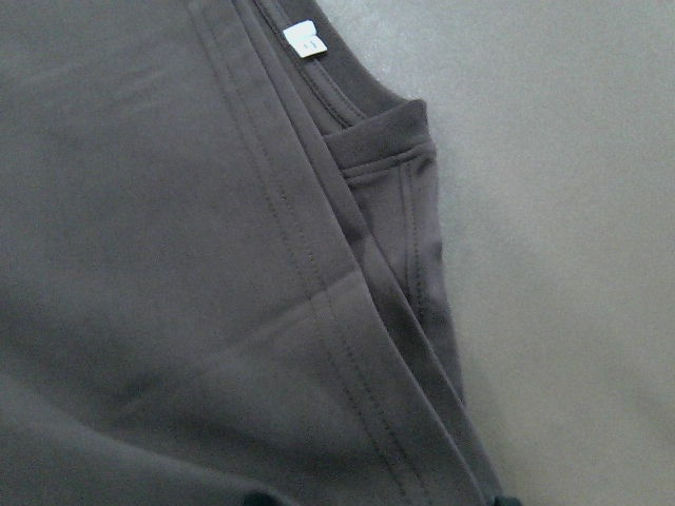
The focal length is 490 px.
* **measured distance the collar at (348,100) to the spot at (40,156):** 13.4 cm.
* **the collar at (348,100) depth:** 20.0 cm.
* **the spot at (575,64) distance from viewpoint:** 19.4 cm.
